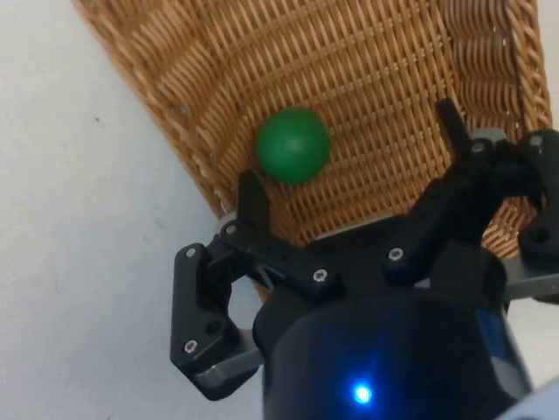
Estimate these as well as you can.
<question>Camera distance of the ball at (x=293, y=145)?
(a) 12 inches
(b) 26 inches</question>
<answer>a</answer>
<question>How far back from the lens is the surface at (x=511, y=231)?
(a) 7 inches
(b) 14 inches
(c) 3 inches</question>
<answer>b</answer>
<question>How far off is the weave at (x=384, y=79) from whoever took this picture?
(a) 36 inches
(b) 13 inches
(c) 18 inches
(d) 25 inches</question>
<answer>b</answer>
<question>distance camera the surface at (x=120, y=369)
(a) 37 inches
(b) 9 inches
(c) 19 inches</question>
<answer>c</answer>
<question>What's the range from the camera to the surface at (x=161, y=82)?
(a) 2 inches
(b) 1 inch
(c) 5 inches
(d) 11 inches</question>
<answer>d</answer>
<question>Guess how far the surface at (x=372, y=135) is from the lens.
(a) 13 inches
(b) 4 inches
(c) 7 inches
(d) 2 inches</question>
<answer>a</answer>
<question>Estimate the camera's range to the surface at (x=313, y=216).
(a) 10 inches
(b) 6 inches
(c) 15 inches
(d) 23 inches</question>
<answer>c</answer>
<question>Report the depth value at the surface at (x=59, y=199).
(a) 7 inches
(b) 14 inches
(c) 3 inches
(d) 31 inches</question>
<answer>b</answer>
